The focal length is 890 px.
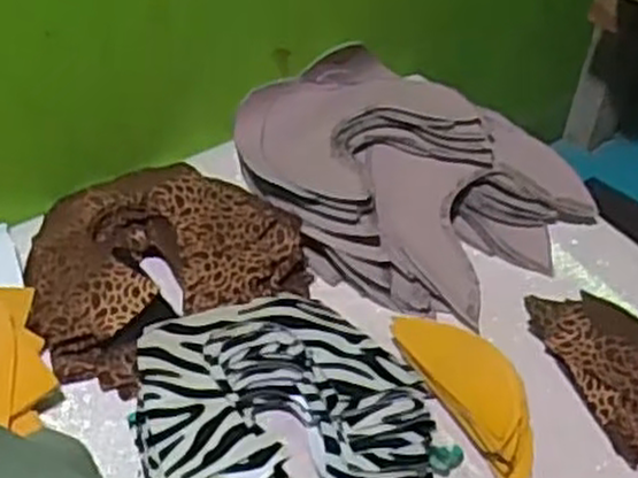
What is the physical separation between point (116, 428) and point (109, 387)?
0.027m

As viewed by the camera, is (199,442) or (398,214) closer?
(199,442)

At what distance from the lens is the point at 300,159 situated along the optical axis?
0.698m

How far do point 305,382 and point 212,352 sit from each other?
62mm

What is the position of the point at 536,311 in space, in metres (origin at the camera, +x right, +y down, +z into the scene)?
(0.157, 0.053, 0.644)

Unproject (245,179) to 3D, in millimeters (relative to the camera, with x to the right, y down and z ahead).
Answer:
(-60, -48, 733)

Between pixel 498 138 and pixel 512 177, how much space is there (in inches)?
1.35

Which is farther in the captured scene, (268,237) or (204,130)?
(204,130)

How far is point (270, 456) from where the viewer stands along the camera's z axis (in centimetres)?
50.1

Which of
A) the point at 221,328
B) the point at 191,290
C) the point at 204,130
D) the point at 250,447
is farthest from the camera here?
the point at 204,130

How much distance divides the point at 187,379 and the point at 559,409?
248 mm

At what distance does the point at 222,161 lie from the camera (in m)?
0.752

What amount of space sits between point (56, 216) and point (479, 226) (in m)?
0.323

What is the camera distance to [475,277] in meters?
0.661

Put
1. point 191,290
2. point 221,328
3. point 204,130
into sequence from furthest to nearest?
point 204,130 → point 191,290 → point 221,328

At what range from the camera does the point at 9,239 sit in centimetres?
66.2

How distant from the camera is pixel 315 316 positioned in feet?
1.930

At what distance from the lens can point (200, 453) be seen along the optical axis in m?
0.501

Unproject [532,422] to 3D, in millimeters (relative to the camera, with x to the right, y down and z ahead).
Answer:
(142, 122, 591)

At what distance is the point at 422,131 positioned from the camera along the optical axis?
0.707 metres

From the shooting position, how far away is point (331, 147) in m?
0.698

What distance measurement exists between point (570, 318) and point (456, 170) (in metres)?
0.146
